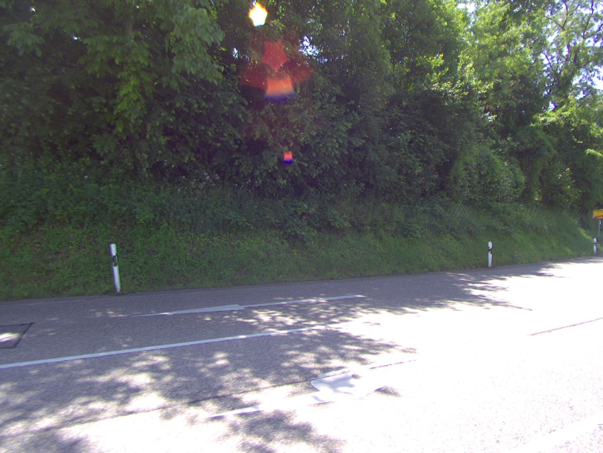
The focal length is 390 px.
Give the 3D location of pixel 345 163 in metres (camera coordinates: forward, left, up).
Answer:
(16.66, -1.85, 2.54)

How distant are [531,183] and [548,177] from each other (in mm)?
1287

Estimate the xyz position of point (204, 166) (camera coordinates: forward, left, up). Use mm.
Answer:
(13088, 3246, 1916)

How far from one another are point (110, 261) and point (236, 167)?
5.98 m

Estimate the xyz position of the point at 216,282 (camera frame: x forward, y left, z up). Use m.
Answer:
(9.03, 1.97, -1.24)

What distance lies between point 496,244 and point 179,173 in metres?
15.0

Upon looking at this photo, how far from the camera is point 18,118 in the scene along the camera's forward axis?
1220cm

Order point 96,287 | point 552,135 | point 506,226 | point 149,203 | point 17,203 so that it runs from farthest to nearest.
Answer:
point 552,135 → point 506,226 → point 149,203 → point 17,203 → point 96,287

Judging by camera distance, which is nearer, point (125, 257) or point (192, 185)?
point (125, 257)

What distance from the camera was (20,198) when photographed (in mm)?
9564

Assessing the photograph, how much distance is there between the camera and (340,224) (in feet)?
48.8

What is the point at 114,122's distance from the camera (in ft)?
38.7

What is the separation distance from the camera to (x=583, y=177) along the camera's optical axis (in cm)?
3644

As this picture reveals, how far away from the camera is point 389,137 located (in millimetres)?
17451

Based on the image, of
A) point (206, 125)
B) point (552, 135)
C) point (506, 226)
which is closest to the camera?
point (206, 125)

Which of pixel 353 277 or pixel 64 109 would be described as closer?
pixel 353 277

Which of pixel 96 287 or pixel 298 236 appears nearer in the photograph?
pixel 96 287

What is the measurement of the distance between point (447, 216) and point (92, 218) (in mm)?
15058

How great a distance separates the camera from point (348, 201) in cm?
1530

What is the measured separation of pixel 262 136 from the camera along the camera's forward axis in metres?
14.7

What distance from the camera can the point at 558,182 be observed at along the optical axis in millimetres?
30359

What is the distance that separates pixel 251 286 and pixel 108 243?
4292 millimetres

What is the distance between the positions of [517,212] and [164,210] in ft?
68.6
